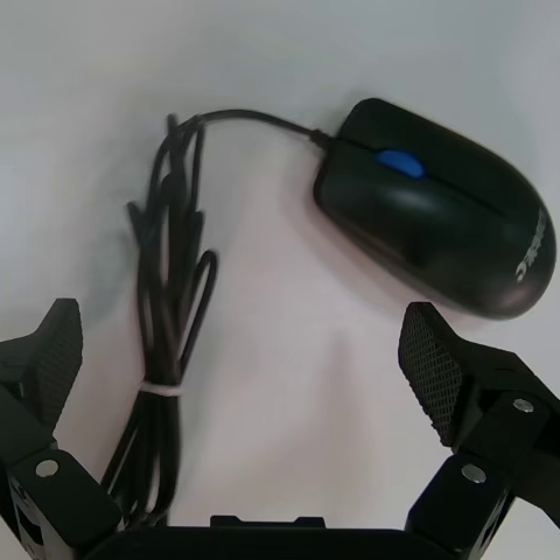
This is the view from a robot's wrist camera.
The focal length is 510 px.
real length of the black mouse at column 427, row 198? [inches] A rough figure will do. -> That's around 4 inches.
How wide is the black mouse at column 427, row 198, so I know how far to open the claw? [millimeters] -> Roughly 60 millimeters.
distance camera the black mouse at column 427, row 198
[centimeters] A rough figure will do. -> That's 19 centimeters.
